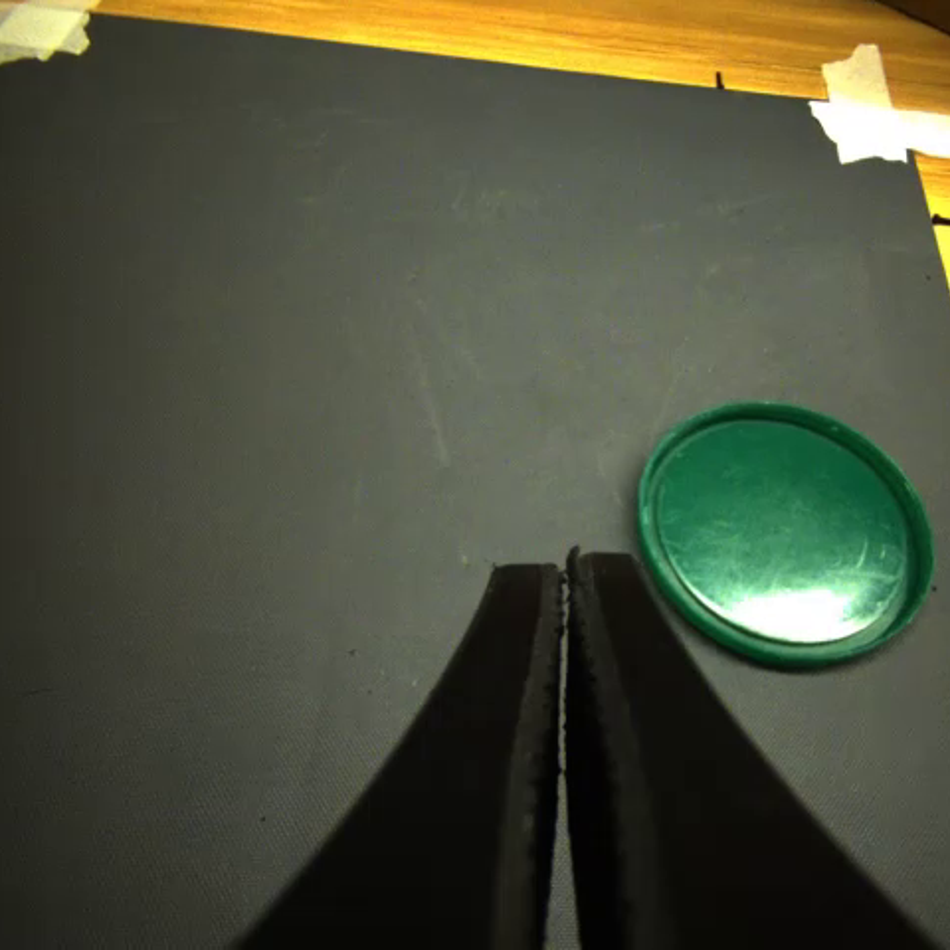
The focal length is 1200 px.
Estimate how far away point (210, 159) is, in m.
0.38
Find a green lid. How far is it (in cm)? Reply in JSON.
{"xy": [786, 523], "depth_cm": 30.1}
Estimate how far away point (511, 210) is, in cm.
37.5
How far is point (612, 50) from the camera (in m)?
0.44
